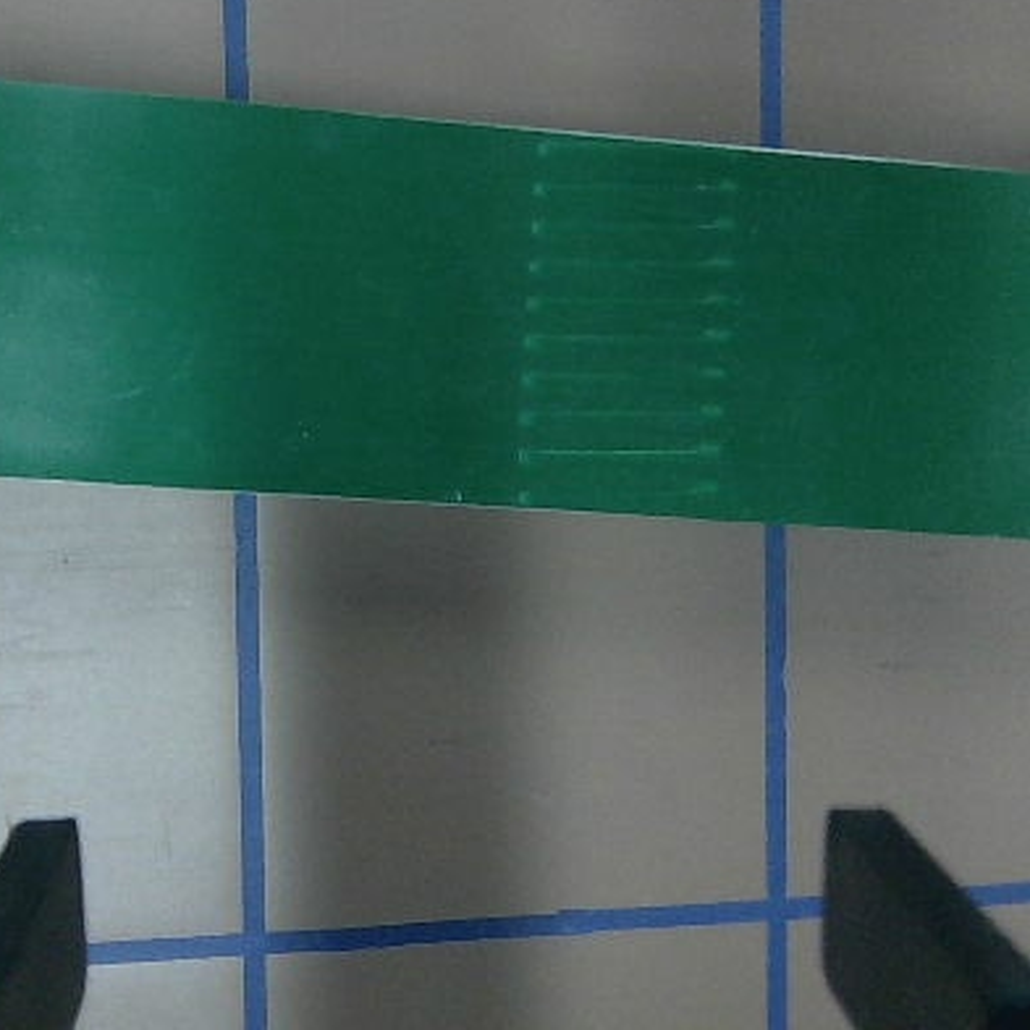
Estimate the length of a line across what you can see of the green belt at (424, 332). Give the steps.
Real size ≈ 14.7 cm
Endpoints: (414, 499), (438, 123)
Size in pixels = √((438 - 414)² + (499 - 123)²) = 377 px
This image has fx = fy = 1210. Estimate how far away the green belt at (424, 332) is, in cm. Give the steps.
Depth = focal length × real size / size in pixels = 1210 × 14.7 / 377 = 47.2 cm
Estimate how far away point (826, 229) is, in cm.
48.7
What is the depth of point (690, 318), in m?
0.482
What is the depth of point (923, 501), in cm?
48.9
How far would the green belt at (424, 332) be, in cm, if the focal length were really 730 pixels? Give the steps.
Depth = focal length × real size / size in pixels = 730 × 14.7 / 377 = 28.5 cm
